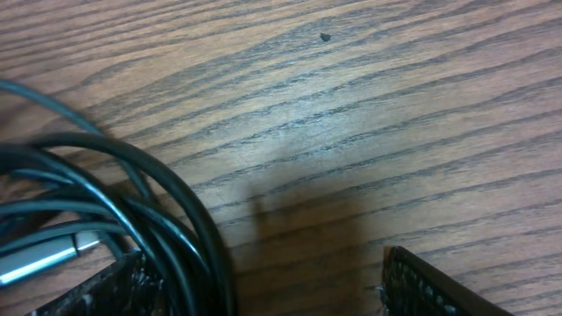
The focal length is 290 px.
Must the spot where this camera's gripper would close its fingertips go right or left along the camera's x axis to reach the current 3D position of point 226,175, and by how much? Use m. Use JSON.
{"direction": "left", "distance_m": 0.019}

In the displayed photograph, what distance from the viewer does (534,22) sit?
0.338 feet

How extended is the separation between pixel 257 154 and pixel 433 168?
63 mm

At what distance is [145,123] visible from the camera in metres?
0.112

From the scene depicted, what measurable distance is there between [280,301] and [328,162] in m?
0.052

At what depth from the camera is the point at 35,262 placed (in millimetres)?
104

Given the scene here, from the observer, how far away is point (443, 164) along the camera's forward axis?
10.0cm

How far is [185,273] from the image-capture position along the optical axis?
0.314 feet

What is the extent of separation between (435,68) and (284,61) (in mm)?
56

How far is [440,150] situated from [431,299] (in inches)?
2.11

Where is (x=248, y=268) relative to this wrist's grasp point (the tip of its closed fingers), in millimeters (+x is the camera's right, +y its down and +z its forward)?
(-10, 5, 7)

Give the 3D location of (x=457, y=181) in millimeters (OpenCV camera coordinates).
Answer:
(63, 9, 99)

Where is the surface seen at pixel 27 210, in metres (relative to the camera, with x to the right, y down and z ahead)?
(-0.093, 0.020, 0.104)

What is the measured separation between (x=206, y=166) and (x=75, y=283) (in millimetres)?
67

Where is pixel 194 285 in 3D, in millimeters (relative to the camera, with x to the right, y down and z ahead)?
(-28, 44, 96)

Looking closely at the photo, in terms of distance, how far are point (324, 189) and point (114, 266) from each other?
6.8cm

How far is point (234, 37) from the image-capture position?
0.112 metres

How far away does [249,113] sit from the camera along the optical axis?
4.27 inches

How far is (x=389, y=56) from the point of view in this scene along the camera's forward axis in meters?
0.106

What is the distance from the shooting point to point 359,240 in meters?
0.100

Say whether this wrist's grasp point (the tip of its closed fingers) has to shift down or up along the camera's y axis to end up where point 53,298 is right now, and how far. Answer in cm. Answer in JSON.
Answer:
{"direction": "down", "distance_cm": 1.9}

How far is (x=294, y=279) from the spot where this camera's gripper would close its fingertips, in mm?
12
